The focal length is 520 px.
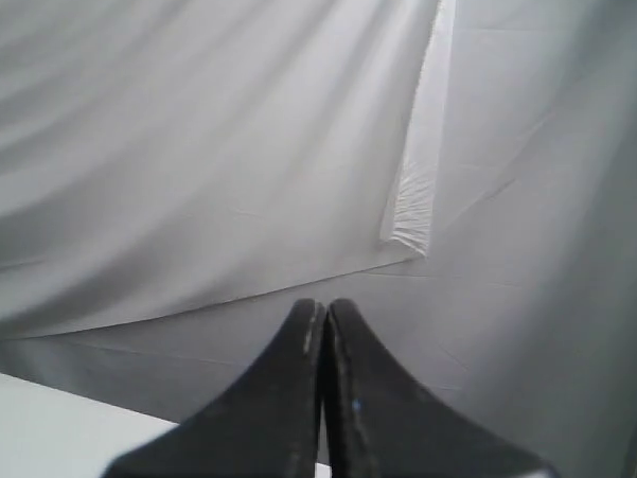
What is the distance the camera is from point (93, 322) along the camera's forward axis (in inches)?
51.57

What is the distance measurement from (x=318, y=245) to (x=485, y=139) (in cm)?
40.7

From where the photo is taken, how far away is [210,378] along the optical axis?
129.1cm

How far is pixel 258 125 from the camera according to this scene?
1.106 metres

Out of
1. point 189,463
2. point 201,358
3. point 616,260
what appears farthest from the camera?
point 201,358

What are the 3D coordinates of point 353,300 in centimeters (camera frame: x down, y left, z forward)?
(13.6, -7.7, 116.2)

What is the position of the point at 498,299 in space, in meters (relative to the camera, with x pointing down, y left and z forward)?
(0.123, -0.368, 1.078)

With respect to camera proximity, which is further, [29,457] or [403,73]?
[403,73]

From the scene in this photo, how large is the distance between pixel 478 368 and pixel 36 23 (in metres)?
1.180

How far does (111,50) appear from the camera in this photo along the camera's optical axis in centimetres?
112.1

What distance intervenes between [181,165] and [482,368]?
0.785 meters

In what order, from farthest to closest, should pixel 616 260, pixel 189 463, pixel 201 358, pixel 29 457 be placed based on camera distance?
pixel 201 358 → pixel 616 260 → pixel 29 457 → pixel 189 463

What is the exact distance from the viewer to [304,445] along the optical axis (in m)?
0.064

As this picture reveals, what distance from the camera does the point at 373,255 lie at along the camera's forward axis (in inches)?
44.08

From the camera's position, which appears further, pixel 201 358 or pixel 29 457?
pixel 201 358

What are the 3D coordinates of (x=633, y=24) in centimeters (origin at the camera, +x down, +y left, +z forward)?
(-38.0, -55.8, 92.1)

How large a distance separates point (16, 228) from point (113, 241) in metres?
0.225

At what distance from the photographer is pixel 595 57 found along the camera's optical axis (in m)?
0.943

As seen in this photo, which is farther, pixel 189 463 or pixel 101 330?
pixel 101 330

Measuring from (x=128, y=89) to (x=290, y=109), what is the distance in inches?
14.55

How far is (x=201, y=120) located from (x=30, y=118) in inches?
15.09

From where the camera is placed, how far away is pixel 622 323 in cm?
103.0

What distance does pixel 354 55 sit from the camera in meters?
1.029
